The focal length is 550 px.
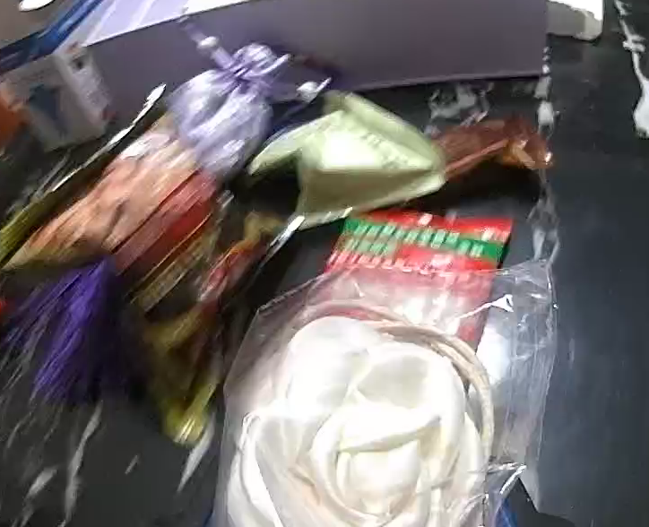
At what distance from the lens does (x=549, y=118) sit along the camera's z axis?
227 millimetres

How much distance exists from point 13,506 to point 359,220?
0.159 metres

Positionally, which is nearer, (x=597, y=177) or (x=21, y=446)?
(x=21, y=446)

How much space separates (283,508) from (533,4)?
232 mm

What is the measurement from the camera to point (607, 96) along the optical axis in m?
0.232

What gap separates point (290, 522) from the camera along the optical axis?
9.5 centimetres

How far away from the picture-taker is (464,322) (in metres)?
0.136

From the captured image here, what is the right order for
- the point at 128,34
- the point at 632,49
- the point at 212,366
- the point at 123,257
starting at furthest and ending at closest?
the point at 632,49
the point at 128,34
the point at 212,366
the point at 123,257

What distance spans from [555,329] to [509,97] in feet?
0.422

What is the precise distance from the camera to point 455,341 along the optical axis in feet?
0.403

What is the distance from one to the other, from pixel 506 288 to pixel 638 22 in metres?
0.244

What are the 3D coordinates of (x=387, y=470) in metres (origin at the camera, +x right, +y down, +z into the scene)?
(0.012, 0.040, 0.100)

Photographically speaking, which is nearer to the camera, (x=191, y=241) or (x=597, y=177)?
(x=191, y=241)

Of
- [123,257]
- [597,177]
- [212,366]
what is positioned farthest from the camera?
[597,177]

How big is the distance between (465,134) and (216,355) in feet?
0.407

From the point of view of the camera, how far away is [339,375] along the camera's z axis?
11.9 cm

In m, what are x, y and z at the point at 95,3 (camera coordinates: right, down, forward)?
(-0.130, -0.149, 0.269)

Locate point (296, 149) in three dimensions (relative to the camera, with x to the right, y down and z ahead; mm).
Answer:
(-11, -43, 203)

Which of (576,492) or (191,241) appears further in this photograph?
(191,241)

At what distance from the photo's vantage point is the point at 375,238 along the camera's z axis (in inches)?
7.26

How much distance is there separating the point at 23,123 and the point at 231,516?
0.291m

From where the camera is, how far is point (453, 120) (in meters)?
0.235

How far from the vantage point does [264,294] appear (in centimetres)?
19.0
